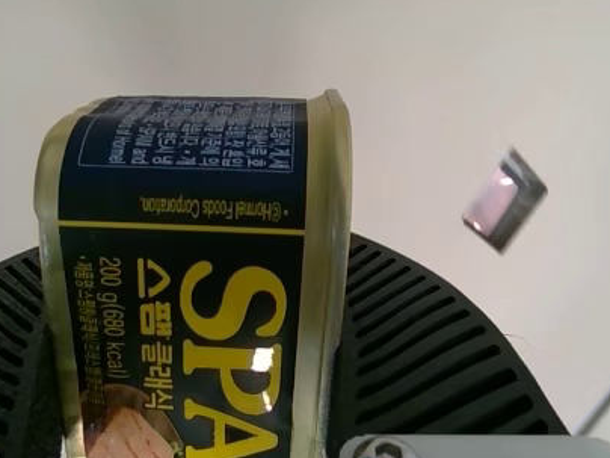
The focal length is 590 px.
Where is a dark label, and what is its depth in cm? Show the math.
Pixel: (203, 154)
Edge pixels: (73, 317), (296, 328)
Size in the image = sqrt((296 - 73)^2 + (328 - 317)^2) = 223 px
Real size: about 3.6 cm
Depth = focal length * real size / size in the image = 590 * 3.6 / 223 = 9.5 cm
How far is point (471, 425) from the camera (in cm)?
8.0
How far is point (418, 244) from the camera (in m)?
0.33
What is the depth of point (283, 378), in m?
0.10
